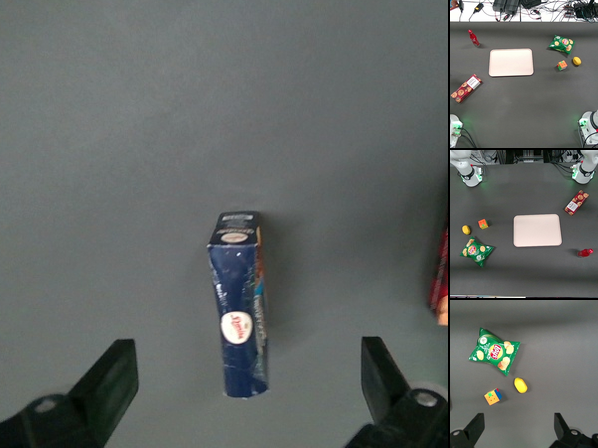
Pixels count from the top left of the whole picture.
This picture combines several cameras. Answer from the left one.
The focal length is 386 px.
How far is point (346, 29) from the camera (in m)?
0.394
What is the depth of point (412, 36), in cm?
39.7
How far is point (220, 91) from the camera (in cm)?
40.1
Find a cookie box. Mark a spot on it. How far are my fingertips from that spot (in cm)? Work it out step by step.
Where the fingertips would meet: at (245, 338), depth: about 16.3 cm
Cookie box: at (239, 303), depth: about 32.6 cm
Ahead = object depth - fingertip depth = 32.6 - 16.3 = 16.3 cm
Right of the fingertips: about -1.7 cm
Down from the fingertips: about 2.3 cm
Total distance = sqrt(ahead^2 + right^2 + down^2) = sqrt(16.3^2 + (-1.7)^2 + 2.3^2) = 16.5 cm
